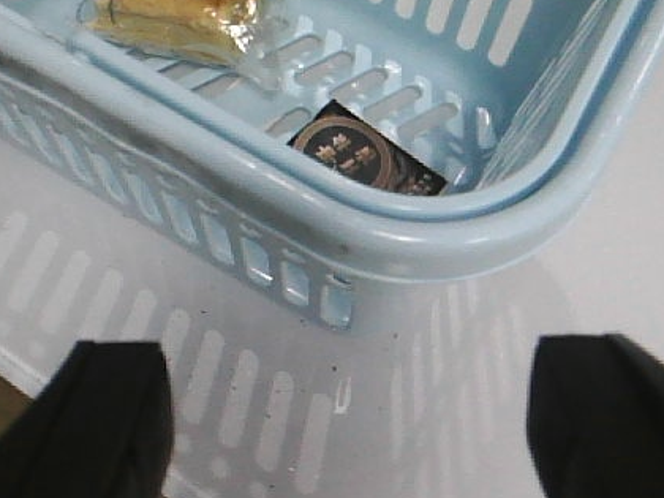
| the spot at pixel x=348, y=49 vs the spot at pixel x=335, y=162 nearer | The spot at pixel x=335, y=162. |
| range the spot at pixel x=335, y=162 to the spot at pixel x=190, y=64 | 0.11 m. |
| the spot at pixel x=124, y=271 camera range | 0.38 m. |
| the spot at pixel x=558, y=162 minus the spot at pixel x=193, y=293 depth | -0.18 m. |
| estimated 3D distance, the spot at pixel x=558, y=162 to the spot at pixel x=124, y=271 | 0.24 m. |
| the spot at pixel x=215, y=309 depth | 0.38 m. |
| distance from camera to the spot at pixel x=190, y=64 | 0.42 m. |
